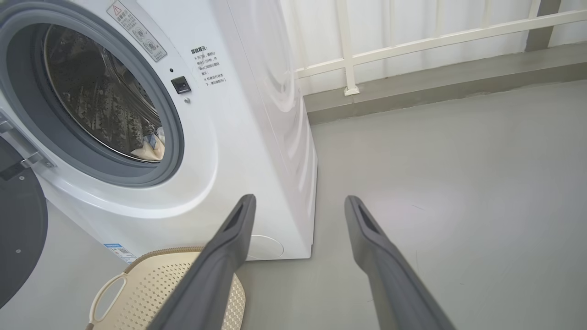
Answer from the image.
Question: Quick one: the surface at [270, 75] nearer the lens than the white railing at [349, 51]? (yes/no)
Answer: Yes.

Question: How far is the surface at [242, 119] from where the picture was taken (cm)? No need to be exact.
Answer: 32

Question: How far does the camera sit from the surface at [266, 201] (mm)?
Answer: 407

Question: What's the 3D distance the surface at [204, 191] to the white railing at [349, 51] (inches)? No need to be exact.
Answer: 35

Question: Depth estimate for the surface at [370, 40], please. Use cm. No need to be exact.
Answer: 101

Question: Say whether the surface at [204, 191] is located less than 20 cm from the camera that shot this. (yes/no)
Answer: No.

